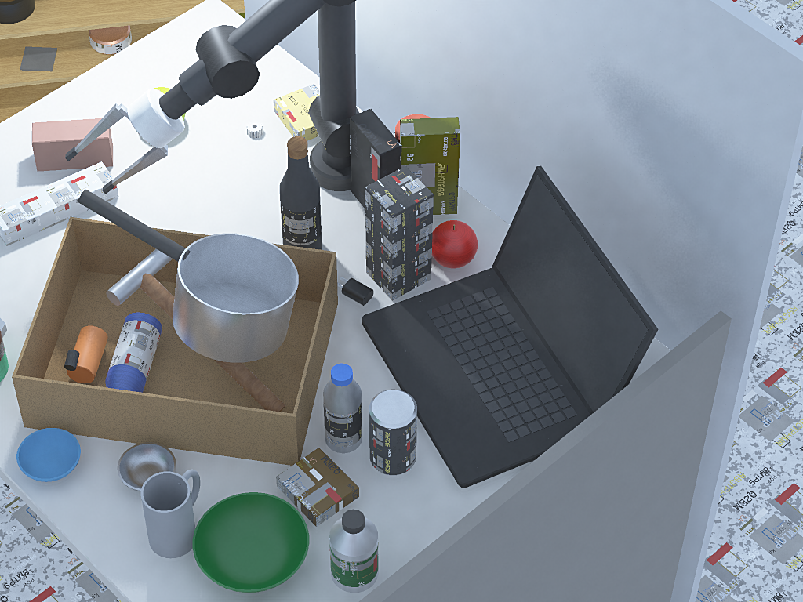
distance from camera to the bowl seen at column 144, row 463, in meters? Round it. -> 2.8 m or so.
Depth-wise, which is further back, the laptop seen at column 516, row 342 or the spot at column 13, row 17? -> The spot at column 13, row 17 is the farther one.
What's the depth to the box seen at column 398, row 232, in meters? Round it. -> Roughly 2.9 m from the viewpoint.
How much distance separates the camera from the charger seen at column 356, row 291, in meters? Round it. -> That's 3.0 m.
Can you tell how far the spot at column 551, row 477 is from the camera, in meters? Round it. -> It's roughly 2.7 m from the lens.
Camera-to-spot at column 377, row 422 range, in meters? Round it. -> It's about 2.7 m away.
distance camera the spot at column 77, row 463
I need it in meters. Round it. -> It's roughly 2.8 m from the lens.
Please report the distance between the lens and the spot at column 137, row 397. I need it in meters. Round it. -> The camera is 2.7 m from the spot at column 137, row 397.
